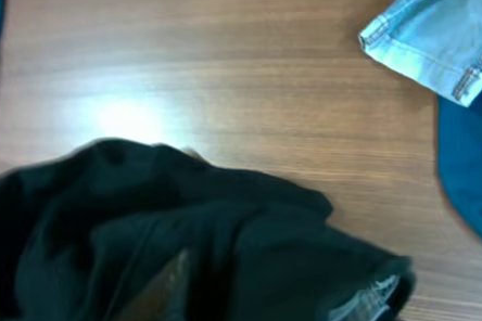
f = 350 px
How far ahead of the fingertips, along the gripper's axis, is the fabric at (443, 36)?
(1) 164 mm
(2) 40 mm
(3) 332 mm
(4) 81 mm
3
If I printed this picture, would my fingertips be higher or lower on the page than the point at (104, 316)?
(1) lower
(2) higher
2
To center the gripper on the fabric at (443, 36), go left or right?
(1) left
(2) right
2
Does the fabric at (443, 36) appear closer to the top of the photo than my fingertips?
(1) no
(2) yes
2
